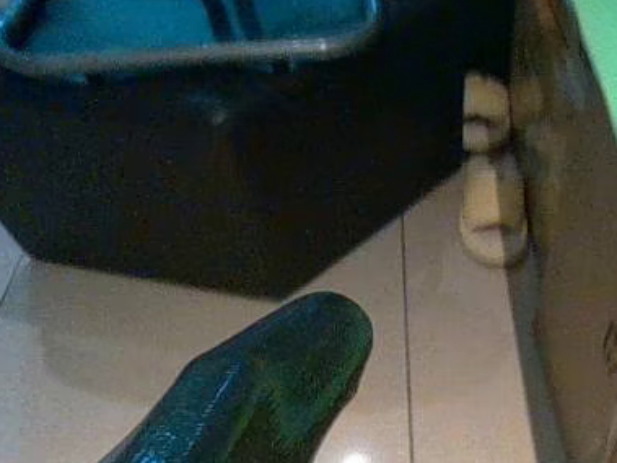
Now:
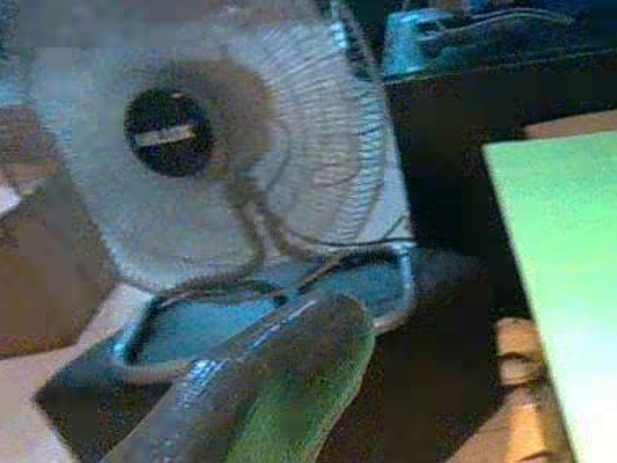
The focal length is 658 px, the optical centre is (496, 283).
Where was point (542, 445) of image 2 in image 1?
[499, 218]
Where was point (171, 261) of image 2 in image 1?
out of view
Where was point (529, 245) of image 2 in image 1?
out of view
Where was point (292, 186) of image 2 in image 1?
out of view
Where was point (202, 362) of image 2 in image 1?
on the gripper
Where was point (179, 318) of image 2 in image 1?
[81, 5]
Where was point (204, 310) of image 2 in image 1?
out of view
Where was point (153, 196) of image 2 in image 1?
out of view
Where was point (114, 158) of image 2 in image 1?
out of view
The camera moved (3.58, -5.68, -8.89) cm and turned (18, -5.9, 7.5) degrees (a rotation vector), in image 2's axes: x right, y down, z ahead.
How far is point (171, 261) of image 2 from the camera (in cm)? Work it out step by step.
Match in image 1: out of view, so can't triangulate
Estimated depth ≈ 84.5 cm
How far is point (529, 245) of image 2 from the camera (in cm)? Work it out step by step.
Match in image 1: out of view, so can't triangulate
Estimated depth ≈ 53.9 cm
